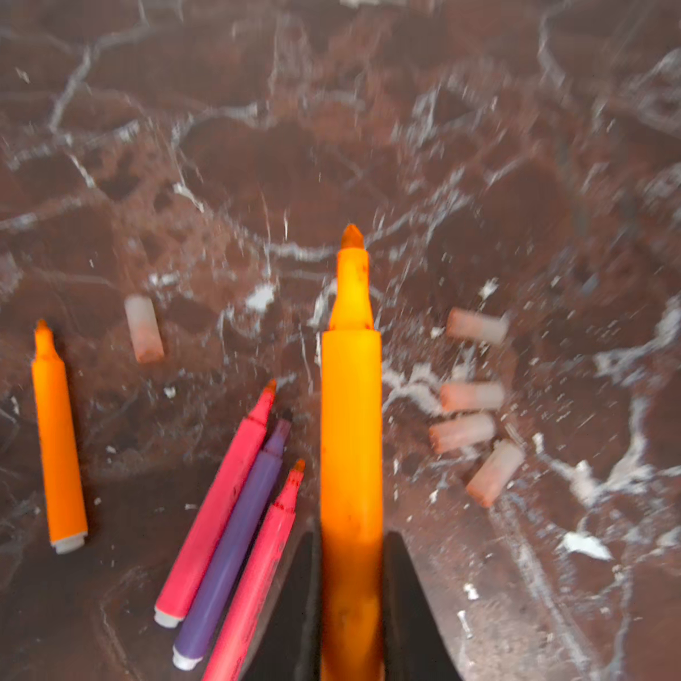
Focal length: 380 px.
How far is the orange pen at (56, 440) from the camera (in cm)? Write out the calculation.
Actual size ≈ 12.4 cm
Edges: (41, 320), (71, 550)
Apparent size = √((71 − 41)² + (550 − 320)²) = 232 px
Depth = focal length × actual size / apparent size = 380 × 12.4 / 232 = 20.3 cm
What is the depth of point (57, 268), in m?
0.250
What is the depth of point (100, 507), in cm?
21.0
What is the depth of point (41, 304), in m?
0.241
